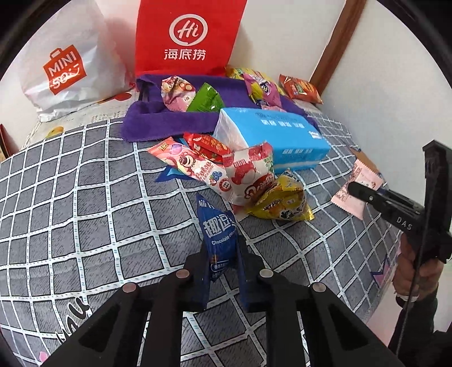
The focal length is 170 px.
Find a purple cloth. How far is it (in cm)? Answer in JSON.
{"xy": [158, 121], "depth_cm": 20.2}
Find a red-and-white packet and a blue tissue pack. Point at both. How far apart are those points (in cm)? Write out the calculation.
Red-and-white packet: at (251, 172), depth ≈ 16.1 cm
Blue tissue pack: at (271, 135), depth ≈ 18.8 cm
Difference across the image ≈ 5.6 cm
Depth difference = 18.8 − 16.1 = 2.7 cm
Total distance = √(difference across the image² + depth difference²) = √(5.6² + 2.7²) = 6.2 cm
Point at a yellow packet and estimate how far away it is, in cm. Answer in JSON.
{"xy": [282, 199], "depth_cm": 16.3}
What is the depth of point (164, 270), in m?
0.129
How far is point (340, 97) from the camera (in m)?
0.509
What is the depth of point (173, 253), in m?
0.142
